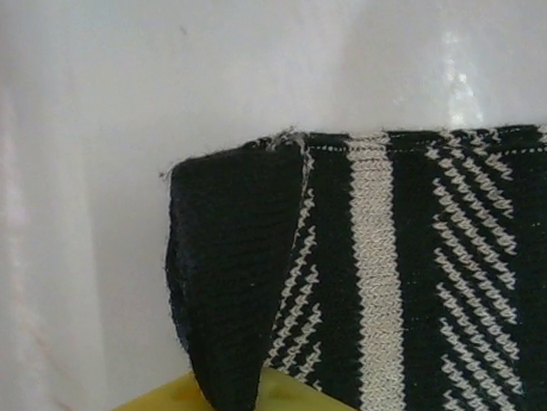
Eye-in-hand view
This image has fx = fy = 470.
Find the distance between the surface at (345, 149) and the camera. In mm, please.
116 mm
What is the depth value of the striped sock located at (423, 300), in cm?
11.5 cm
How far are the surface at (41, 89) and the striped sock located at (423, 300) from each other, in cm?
10.5 cm
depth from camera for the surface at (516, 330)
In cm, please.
11.6 cm
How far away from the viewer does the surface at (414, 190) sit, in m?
0.117 m
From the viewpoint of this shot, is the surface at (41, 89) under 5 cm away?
nope
